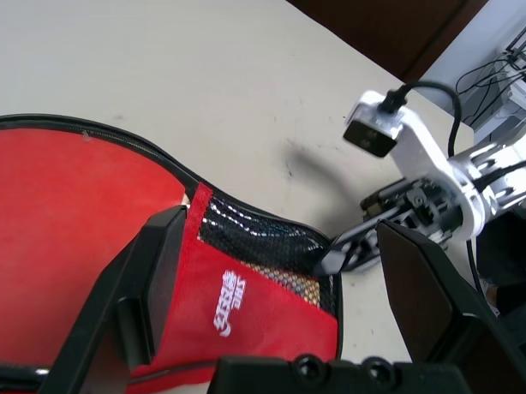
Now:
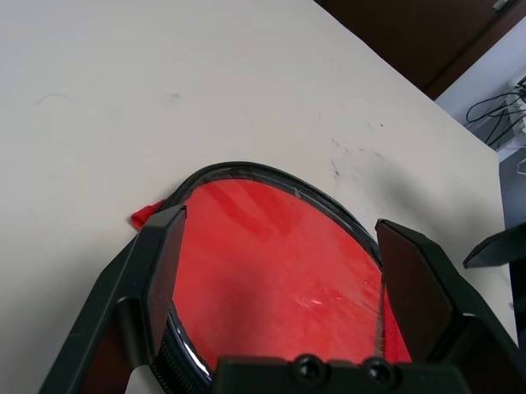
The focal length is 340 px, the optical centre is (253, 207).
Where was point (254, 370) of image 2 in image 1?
on the gripper
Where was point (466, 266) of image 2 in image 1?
hidden
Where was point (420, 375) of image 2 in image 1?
on the gripper
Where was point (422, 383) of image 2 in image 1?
on the gripper
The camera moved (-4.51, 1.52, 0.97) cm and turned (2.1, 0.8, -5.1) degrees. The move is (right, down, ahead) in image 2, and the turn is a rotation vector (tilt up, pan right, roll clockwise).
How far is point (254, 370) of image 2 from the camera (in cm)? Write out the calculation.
Match in image 1: it moves with the camera, so can't triangulate
Depth by eye ~ 5.9 cm
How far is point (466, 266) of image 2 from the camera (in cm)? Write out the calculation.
Match in image 1: hidden, so can't triangulate
Depth by eye ~ 29.2 cm
